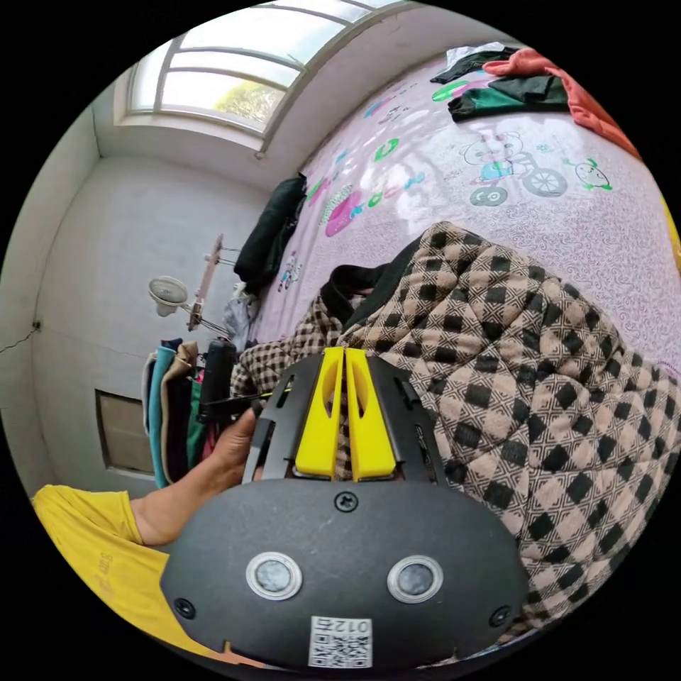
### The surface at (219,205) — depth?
151.6 centimetres.

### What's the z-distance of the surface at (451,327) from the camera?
12.6 centimetres.

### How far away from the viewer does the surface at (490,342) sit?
10.7 centimetres.

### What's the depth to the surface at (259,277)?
87.7 centimetres.

